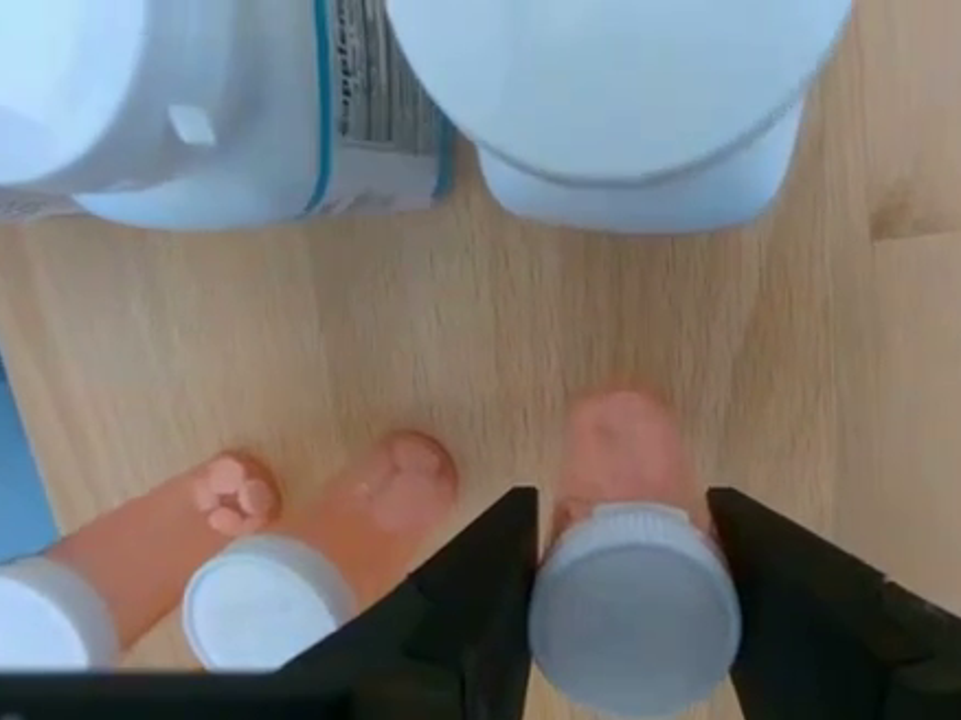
Input: Can you tell me whether the small bottle at (295, 580) or the white cap at (637, 611) is closer to the camera?
Output: It's the white cap.
Input: I want to know how far the white cap at (637, 611) is from the small bottle at (295, 580).
Output: Approximately 0.056 m.
Input: Would you mind estimating how wide the white cap at (637, 611) is?
Output: I'd put it at 0.025 m.
